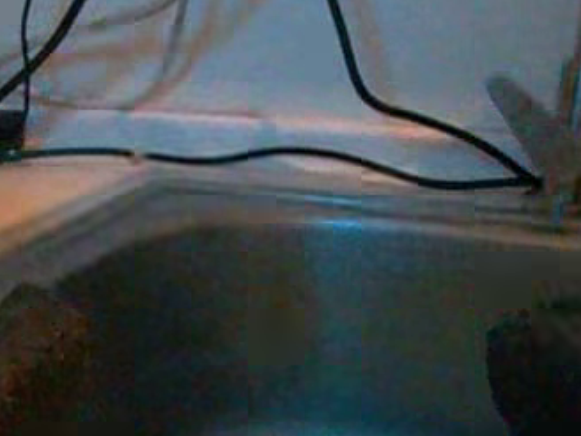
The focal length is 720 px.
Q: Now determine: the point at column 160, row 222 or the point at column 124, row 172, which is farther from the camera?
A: The point at column 124, row 172
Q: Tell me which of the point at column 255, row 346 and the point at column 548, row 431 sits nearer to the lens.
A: The point at column 548, row 431
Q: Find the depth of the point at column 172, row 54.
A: 0.533 meters
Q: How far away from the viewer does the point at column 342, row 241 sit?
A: 0.445 meters
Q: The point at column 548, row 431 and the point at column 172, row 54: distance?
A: 0.486 meters
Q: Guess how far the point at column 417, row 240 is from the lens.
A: 0.439 meters
